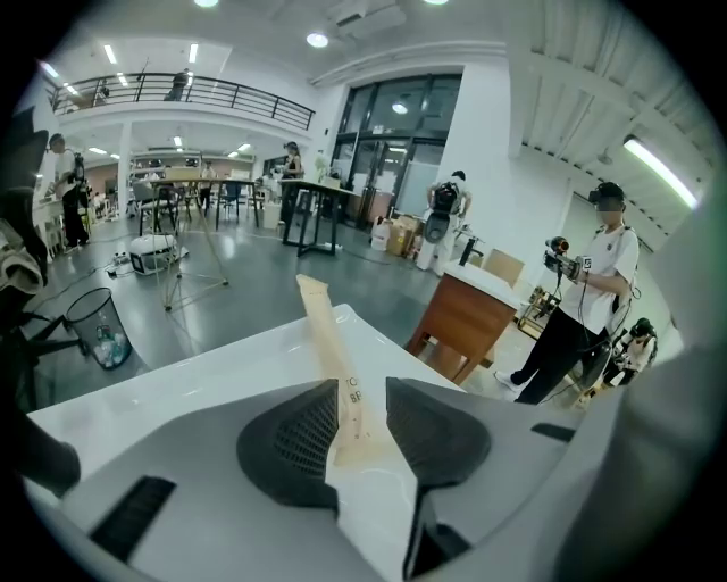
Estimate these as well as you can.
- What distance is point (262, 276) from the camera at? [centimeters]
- About 121.6 cm.
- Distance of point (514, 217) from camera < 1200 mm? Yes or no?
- No.
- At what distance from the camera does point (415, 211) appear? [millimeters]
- About 3600 mm.
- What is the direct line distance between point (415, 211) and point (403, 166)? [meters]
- About 1.143 m.
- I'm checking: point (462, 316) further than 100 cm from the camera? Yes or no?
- No.
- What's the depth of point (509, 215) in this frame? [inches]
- About 89.1 in.
